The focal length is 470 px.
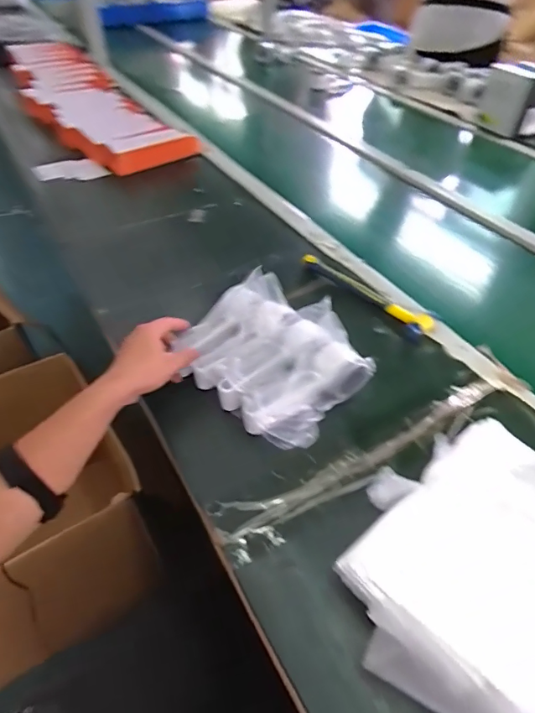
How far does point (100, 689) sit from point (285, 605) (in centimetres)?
40.6

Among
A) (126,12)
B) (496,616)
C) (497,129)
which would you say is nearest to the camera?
(496,616)

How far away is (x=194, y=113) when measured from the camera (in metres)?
1.663

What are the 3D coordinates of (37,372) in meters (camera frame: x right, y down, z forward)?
(-0.529, 0.038, 1.083)

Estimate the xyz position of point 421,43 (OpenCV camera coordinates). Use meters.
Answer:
(0.557, -1.133, 1.703)

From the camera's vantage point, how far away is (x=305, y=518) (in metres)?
0.490

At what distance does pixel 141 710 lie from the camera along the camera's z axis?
0.646m

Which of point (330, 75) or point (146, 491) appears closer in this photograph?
point (146, 491)

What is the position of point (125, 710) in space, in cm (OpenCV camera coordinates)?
(-19.4, 48.4, 64.4)

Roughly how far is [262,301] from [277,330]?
5.7cm

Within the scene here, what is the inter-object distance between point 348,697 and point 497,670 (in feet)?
0.396

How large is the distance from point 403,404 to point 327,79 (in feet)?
4.548

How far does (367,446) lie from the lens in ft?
1.835

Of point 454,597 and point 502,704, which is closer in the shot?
point 502,704

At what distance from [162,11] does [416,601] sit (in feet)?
8.719

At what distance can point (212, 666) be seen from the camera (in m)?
0.675

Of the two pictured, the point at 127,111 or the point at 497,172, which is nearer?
the point at 127,111

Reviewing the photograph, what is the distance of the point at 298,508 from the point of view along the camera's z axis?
49.9 centimetres

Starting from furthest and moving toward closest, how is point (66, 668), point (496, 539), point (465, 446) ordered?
1. point (66, 668)
2. point (465, 446)
3. point (496, 539)

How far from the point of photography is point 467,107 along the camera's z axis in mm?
1377

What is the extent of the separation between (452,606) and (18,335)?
43.17 inches

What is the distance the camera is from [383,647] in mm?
386

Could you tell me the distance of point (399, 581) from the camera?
413 millimetres
